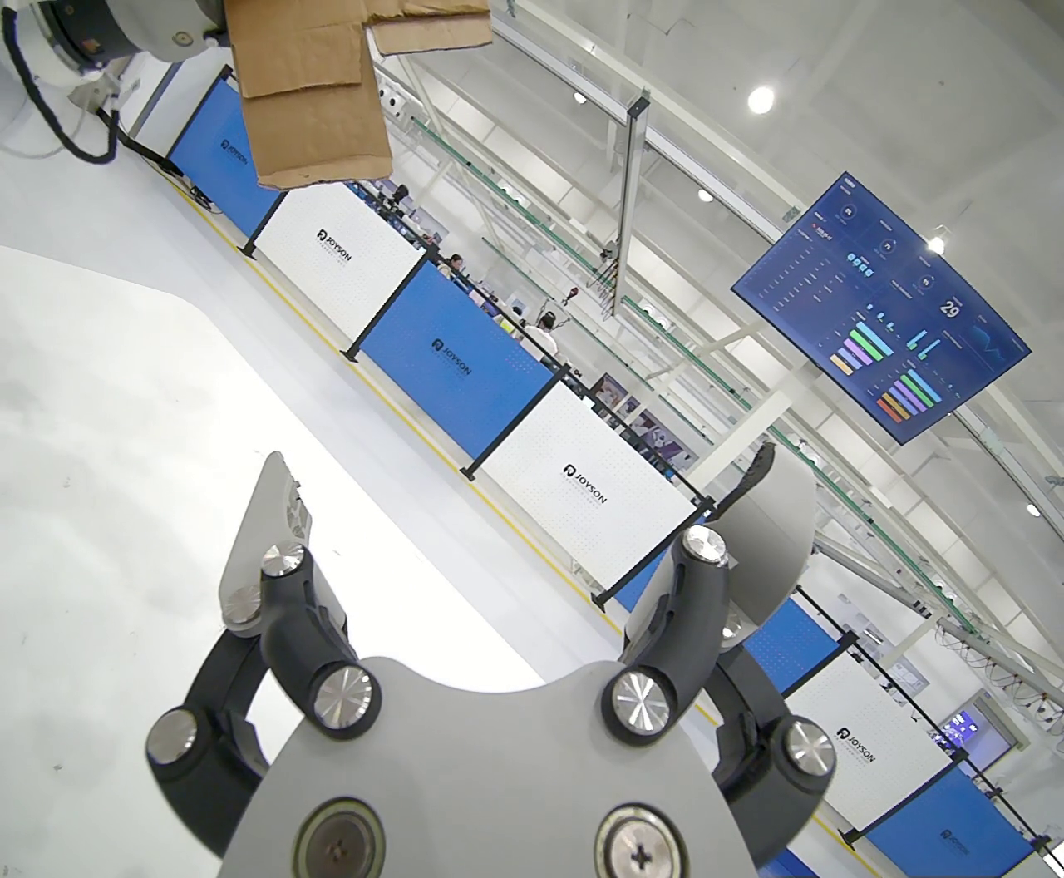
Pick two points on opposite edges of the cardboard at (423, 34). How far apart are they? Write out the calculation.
True size ~ 7.3 cm
Edges: (374, 39), (491, 28)
Apparent size = sqrt((491 - 374)**2 + (39 - 28)**2) = 118 px
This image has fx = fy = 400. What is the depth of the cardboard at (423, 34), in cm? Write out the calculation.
Distance from the camera = focal length * true size / apparent size = 400 * 7.3 / 118 = 24.7 cm
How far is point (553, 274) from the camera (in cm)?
502.5
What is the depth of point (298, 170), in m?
0.23
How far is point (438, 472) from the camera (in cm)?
269.8
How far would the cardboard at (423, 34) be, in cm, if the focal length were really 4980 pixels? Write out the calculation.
Distance from the camera = focal length * true size / apparent size = 4980 * 7.3 / 118 = 308.1 cm
